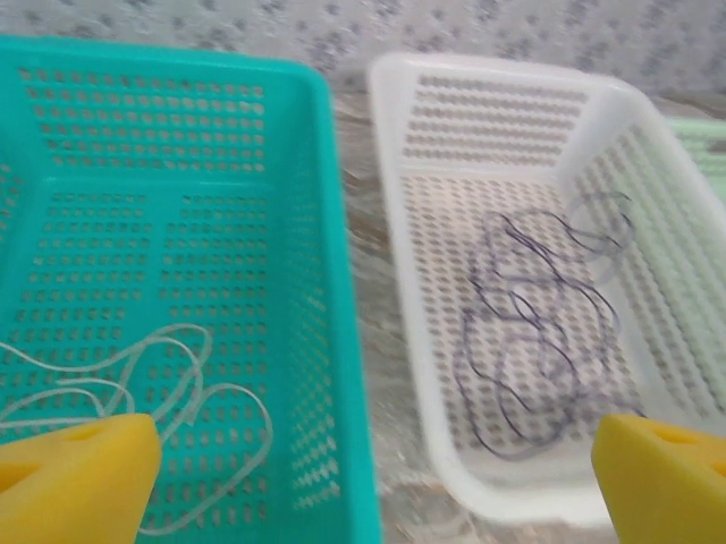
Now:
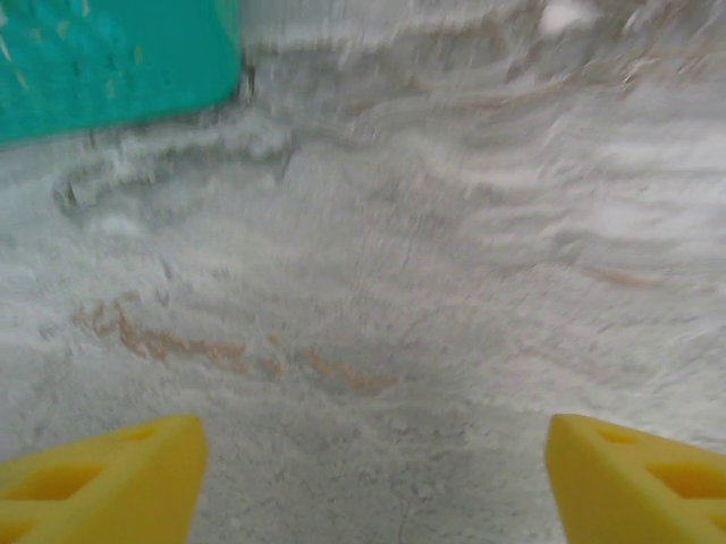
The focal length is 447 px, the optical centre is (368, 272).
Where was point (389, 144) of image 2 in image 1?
out of view
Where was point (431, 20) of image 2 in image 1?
[414, 478]
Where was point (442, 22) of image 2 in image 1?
[420, 480]
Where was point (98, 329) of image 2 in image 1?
out of view
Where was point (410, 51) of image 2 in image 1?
[401, 503]
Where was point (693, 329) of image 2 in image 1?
out of view
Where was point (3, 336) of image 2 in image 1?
out of view
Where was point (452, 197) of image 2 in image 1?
out of view
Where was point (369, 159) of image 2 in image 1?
out of view
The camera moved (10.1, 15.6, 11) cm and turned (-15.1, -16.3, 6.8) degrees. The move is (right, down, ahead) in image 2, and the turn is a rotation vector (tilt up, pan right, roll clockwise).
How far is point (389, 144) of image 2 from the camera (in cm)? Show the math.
In image 1: out of view, so can't triangulate
Estimated depth ≈ 17.3 cm
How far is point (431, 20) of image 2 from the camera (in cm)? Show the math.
In image 1: (414, 478)
Lens distortion: small
With the camera's turn undone = (414, 478) rotated by (15.1, 16.3, -6.8) degrees = (559, 343)
Disparity in y = 343 - 20 = 323 px
Pixels from centre = 343 - 272 = 71 px
Depth = (focal length × move down - pixels from centre × move ahead) / disparity = (447 × 15.6 - 71 × 11) / 323 = (6973.2 - 781) / 323 = 6192.2 / 323 = 19.2 cm
